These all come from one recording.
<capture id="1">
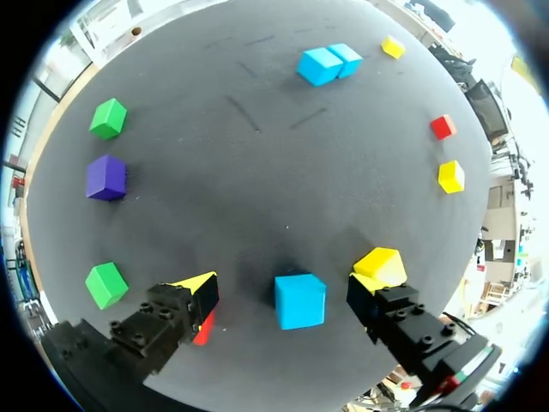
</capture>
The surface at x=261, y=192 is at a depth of 14cm.
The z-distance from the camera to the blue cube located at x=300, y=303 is 10cm.
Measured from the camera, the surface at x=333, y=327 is 13cm away.
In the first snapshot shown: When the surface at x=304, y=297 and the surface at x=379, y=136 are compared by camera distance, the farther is the surface at x=379, y=136.
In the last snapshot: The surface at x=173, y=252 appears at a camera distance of 12cm.
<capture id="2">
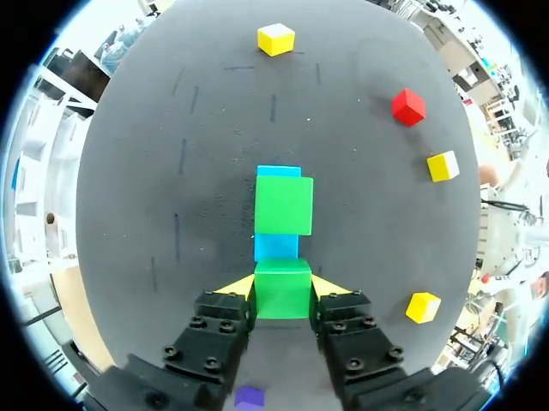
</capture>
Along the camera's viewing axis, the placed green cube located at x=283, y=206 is 9cm out.
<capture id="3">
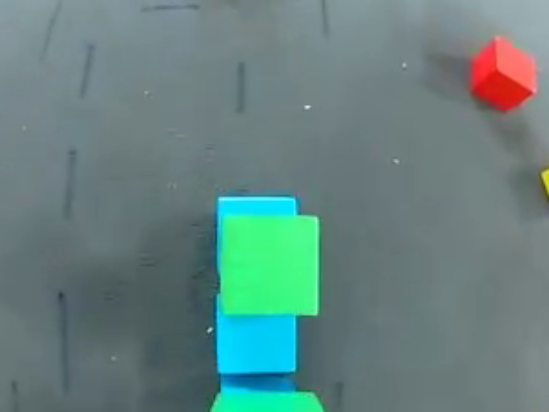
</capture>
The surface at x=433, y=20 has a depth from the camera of 22cm.
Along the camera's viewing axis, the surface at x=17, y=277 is 16cm out.
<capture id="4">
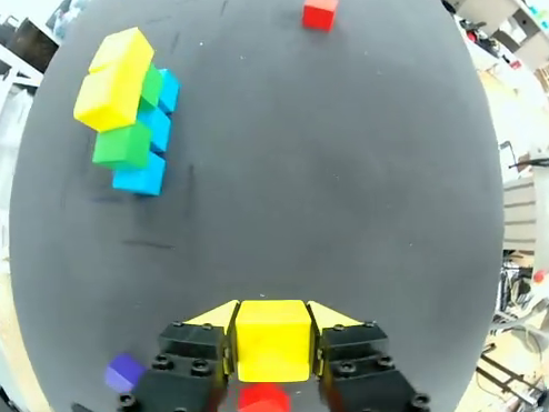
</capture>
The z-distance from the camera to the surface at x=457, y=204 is 17cm.
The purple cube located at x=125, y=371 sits 14cm from the camera.
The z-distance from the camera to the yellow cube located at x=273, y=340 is 8cm.
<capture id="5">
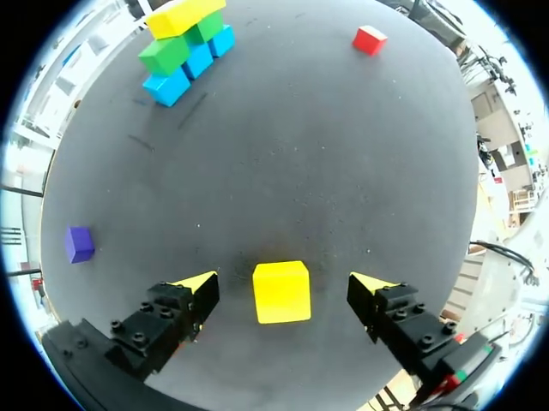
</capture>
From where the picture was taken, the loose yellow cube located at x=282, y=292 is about 9cm away.
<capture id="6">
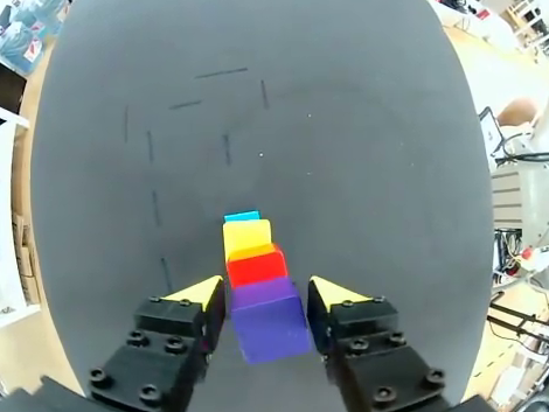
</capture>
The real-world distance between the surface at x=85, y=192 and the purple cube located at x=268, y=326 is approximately 27cm.
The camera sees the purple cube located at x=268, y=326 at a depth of 9cm.
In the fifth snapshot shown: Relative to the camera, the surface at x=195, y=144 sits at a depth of 12cm.
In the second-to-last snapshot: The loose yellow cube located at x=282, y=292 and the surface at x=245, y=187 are 7cm apart.
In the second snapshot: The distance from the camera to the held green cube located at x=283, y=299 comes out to 9cm.
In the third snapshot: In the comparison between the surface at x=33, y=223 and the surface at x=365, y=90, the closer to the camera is the surface at x=33, y=223.
